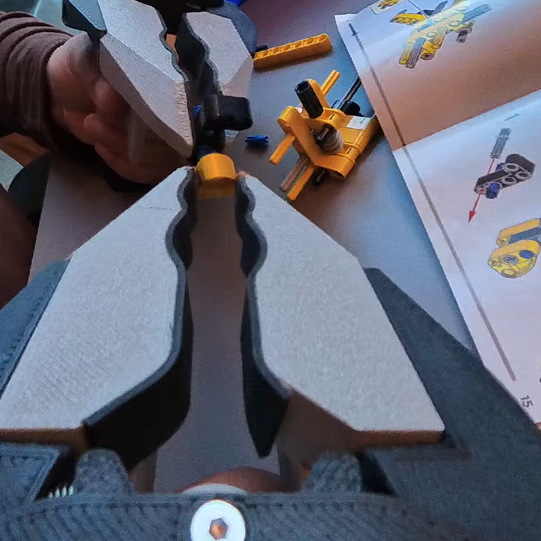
Comparing how far point x=208, y=6 and point x=423, y=337 are from the camera, the farther is point x=208, y=6.
The camera sees point x=394, y=265 at a depth of 18.8 cm.
As for point x=0, y=168 and point x=154, y=290, the farther away is point x=0, y=168.
The depth of point x=26, y=315 is 7.8 cm.
In this image, the depth of point x=289, y=123 is roughly 20.0 cm.
